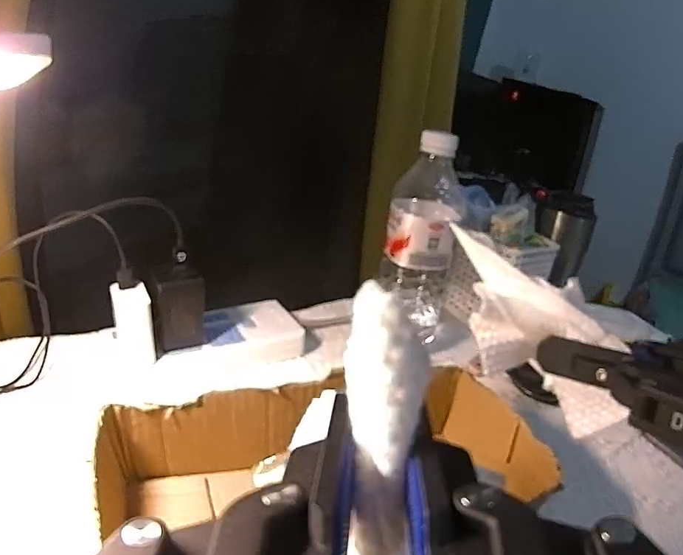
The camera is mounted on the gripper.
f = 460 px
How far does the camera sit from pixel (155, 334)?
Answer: 35.5 cm.
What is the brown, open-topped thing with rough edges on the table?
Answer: It is a cut-down cardboard box.
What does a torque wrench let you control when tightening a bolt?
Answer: How much turning force is applied
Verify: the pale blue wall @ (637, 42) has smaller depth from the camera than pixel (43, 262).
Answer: No.
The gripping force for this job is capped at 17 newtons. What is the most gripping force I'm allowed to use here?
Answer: The gripping force can go up to 17 newtons.
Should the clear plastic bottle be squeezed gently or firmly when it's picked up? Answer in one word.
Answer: Gently.
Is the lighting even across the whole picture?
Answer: No, the left side is washed out by a bright lamp while the background on the right is quite dim.
